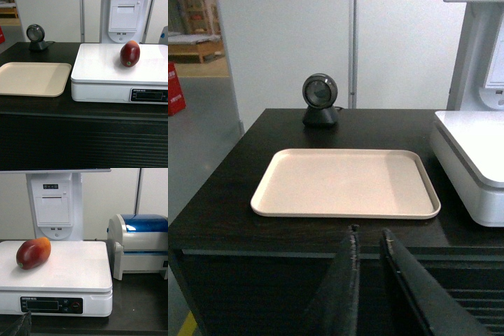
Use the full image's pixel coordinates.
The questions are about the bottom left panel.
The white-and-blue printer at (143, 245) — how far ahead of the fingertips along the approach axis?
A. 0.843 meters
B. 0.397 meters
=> B
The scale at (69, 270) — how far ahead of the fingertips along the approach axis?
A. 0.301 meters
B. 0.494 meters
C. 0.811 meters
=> A
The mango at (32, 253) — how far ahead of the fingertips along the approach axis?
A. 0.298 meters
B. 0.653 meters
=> A
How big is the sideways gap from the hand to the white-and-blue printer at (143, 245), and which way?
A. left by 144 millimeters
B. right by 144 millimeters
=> B
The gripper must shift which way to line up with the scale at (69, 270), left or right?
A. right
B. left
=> B
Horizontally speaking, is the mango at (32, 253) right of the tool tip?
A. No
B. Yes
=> A
